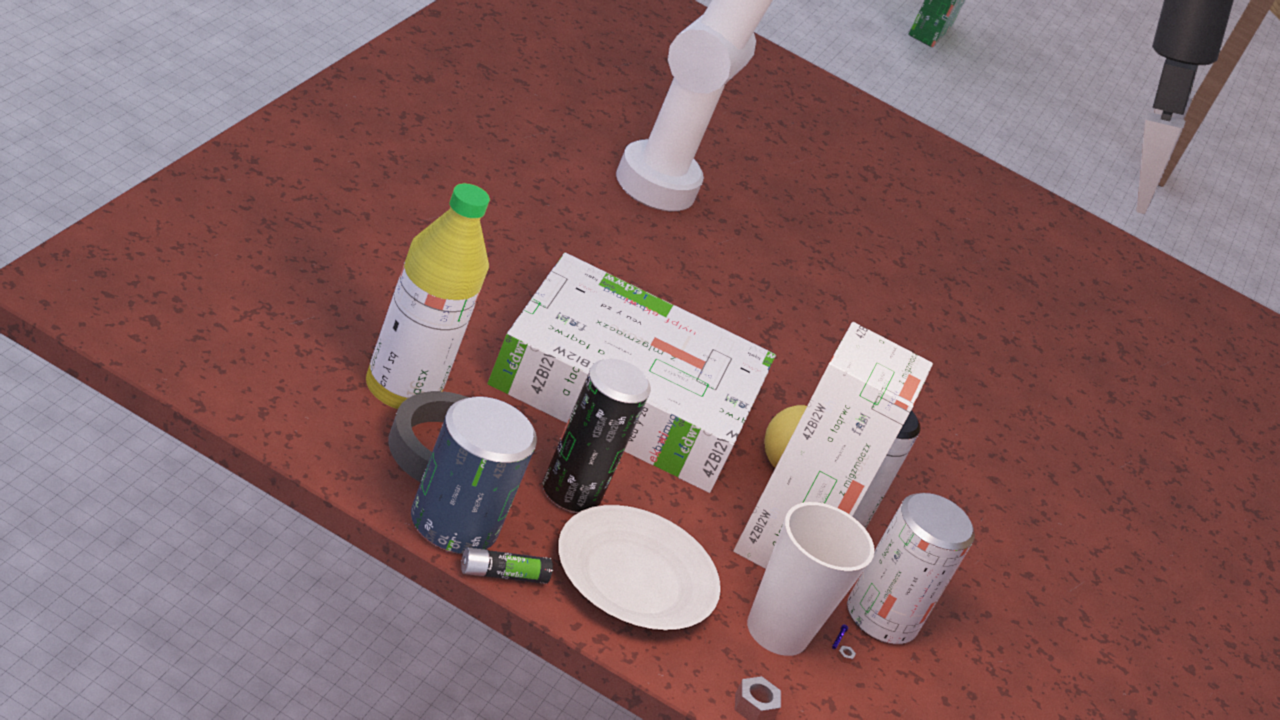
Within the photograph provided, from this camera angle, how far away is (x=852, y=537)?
163.5 cm

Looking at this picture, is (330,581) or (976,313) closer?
(976,313)

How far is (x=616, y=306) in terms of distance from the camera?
1851 millimetres

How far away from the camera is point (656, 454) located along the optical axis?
1.777m

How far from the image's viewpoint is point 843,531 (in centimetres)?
164.0

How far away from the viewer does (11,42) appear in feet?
10.216

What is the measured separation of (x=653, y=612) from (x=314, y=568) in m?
0.923

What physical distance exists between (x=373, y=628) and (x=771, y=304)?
68.9 centimetres

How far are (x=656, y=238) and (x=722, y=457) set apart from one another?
39.0 cm

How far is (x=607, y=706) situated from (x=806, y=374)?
649 mm

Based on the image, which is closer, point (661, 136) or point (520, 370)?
point (520, 370)

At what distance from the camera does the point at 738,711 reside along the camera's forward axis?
1.577 metres

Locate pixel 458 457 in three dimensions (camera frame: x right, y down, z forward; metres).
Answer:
(-0.140, 0.075, 1.553)

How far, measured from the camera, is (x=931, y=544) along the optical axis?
64.37 inches

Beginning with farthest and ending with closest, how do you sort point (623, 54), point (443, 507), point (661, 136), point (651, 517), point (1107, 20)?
point (1107, 20), point (623, 54), point (661, 136), point (651, 517), point (443, 507)

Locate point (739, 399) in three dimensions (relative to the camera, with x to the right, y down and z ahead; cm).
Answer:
(8.9, 3.5, 180.3)

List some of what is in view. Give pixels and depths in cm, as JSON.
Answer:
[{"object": "battery", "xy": [506, 565], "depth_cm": 159.2}]

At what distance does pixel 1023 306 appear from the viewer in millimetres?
2235
